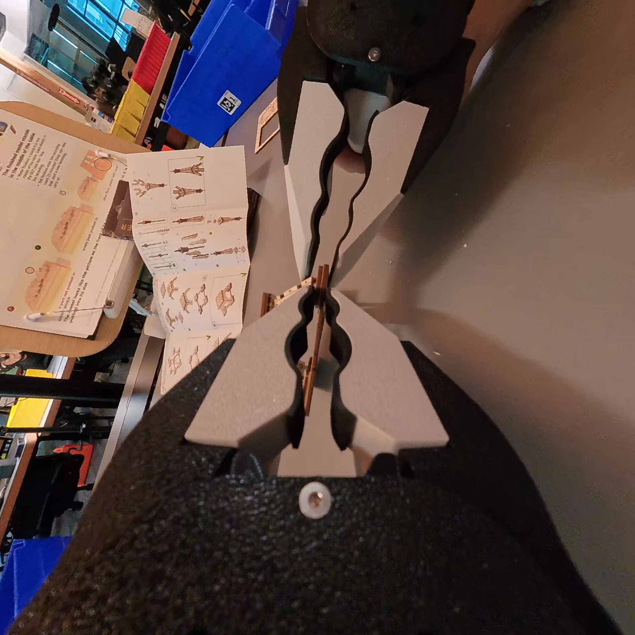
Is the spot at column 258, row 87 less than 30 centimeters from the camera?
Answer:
no
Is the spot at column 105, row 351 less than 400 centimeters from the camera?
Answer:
yes
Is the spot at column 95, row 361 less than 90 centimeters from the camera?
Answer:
no
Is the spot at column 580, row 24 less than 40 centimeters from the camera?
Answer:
yes
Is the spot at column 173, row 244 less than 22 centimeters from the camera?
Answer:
no
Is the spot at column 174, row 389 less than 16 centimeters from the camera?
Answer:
yes
